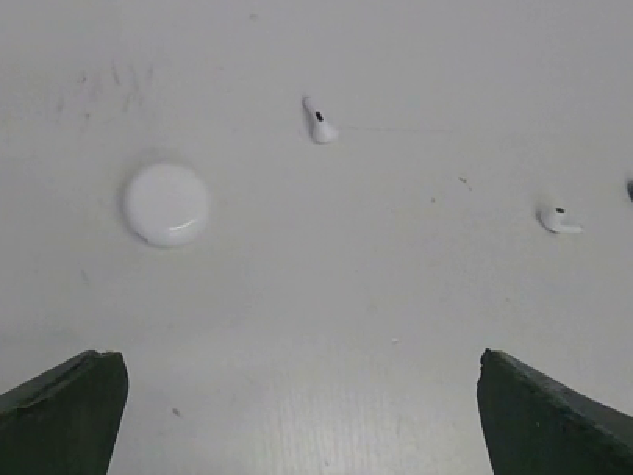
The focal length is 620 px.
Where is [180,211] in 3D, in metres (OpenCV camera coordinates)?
(-0.078, -0.014, 0.352)

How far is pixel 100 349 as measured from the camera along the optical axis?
1.064 feet

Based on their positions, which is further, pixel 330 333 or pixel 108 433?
pixel 330 333

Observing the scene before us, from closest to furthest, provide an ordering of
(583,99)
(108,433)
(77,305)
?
(108,433)
(77,305)
(583,99)

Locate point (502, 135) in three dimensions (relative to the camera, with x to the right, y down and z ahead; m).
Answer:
(0.128, -0.070, 0.432)

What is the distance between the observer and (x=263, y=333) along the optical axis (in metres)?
0.349

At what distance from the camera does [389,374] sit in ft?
1.184

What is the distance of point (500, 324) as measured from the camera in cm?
38.9

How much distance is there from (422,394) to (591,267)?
15.3cm

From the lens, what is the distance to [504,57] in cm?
45.2

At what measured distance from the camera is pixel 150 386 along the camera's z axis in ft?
1.066

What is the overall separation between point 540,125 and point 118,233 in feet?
0.972

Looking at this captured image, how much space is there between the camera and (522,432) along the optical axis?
11.6 centimetres

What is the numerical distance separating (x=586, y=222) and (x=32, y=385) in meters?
0.399

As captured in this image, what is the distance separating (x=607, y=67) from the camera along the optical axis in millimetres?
474

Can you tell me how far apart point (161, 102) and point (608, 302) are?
31.9cm

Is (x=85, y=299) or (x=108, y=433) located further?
(x=85, y=299)

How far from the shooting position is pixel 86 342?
323mm

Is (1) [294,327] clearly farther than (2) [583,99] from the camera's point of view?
No

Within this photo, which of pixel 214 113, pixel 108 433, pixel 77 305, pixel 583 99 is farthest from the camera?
pixel 583 99

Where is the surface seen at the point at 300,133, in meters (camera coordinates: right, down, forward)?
(-0.010, -0.065, 0.393)

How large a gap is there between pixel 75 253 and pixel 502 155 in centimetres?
28.3

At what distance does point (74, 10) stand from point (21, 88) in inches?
2.42
